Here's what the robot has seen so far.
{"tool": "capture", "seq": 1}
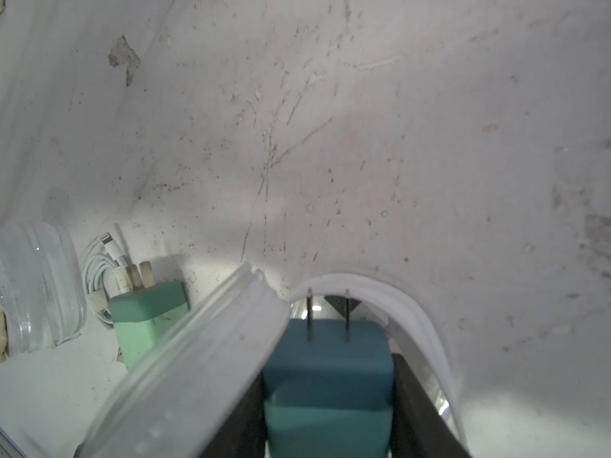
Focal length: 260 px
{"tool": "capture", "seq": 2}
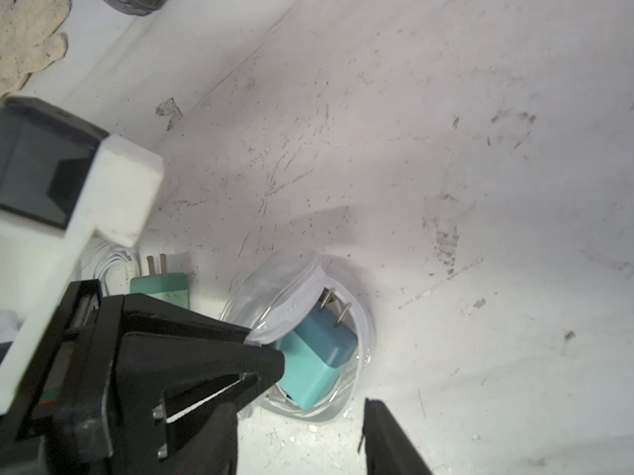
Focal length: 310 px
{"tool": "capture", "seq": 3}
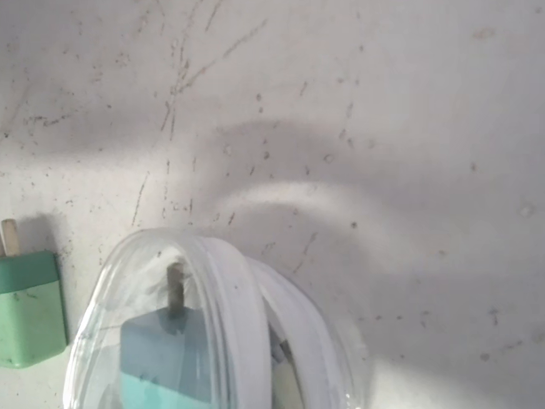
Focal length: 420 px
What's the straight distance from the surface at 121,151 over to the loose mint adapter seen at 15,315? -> 8.0 cm
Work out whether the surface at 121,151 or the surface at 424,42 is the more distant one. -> the surface at 121,151
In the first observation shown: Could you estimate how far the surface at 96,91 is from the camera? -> 19.6 cm
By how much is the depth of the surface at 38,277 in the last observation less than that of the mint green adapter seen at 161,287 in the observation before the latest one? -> 6.1 cm
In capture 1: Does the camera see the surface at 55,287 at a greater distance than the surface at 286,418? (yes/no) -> yes
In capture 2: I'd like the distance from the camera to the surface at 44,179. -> 8.7 cm
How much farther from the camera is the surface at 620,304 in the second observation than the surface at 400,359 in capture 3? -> 4.5 cm
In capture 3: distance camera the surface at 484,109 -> 10.9 cm
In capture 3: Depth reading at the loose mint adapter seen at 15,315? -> 16.4 cm
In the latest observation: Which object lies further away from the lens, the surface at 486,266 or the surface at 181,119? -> the surface at 181,119
